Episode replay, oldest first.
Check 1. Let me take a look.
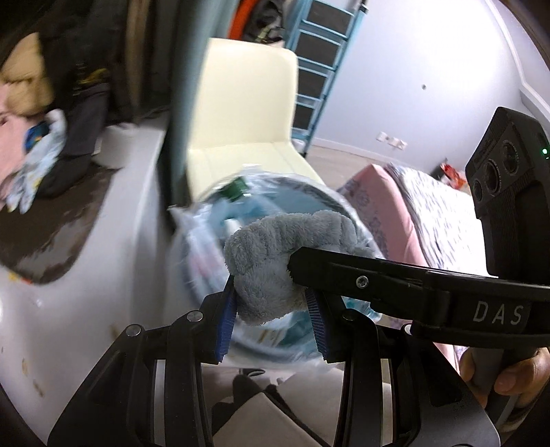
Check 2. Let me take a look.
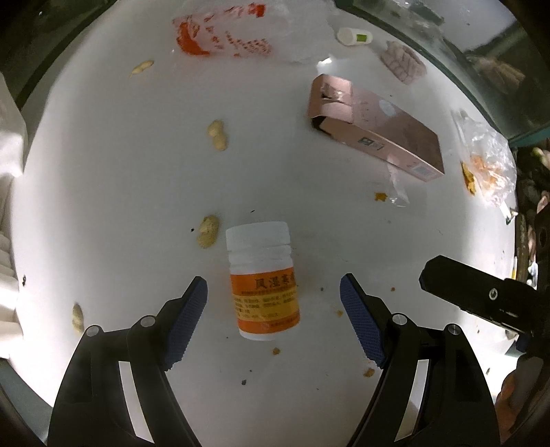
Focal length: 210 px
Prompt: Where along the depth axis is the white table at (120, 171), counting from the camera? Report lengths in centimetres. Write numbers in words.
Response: fourteen centimetres

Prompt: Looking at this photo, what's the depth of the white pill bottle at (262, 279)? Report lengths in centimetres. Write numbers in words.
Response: twelve centimetres

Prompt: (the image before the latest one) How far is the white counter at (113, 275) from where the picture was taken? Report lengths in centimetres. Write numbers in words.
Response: twenty-five centimetres

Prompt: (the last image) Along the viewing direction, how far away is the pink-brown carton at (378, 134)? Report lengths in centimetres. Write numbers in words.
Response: sixteen centimetres

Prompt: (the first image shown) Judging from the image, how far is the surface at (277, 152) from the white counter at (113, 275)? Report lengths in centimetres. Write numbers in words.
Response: sixty-eight centimetres

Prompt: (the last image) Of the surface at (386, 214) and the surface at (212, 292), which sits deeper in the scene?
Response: the surface at (386, 214)

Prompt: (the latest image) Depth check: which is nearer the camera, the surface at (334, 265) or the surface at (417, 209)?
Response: the surface at (334, 265)

